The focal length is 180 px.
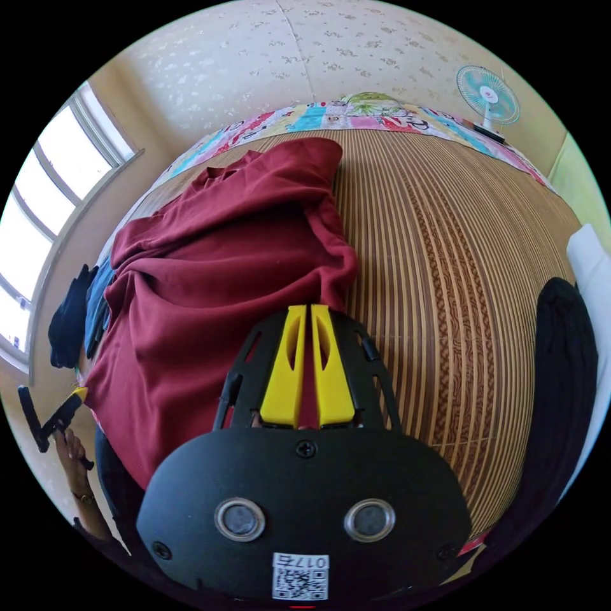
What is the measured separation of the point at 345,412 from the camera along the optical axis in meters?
0.06

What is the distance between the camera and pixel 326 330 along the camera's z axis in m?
0.10

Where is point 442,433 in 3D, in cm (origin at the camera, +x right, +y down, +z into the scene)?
(11.5, 10.2, 10.0)

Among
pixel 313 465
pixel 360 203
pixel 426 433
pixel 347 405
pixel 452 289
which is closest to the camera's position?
pixel 313 465

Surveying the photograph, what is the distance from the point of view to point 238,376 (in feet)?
0.24

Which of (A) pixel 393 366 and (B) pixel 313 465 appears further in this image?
(A) pixel 393 366

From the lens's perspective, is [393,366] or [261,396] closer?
[261,396]

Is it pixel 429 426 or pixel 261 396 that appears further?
pixel 429 426

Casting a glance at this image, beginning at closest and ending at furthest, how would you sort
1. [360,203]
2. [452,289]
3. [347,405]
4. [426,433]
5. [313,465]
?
[313,465] → [347,405] → [426,433] → [452,289] → [360,203]

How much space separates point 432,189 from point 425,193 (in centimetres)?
2.8

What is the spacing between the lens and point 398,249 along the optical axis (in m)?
0.18

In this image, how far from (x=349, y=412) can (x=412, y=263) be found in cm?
17.0

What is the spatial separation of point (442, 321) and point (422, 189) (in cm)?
22.8

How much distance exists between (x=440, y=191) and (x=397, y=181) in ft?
0.25

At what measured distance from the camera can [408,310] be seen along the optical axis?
15.0 centimetres

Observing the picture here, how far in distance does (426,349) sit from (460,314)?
5.6cm

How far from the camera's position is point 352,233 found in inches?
7.87

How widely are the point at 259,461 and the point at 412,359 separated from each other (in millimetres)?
140

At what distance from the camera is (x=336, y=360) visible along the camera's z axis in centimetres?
8.1

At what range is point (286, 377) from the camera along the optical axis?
7.4 cm

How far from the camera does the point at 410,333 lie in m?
0.14

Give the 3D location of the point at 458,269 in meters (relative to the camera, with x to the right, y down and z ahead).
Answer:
(0.172, -0.046, 0.152)

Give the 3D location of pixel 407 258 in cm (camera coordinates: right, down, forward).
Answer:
(11.3, -5.8, 17.1)
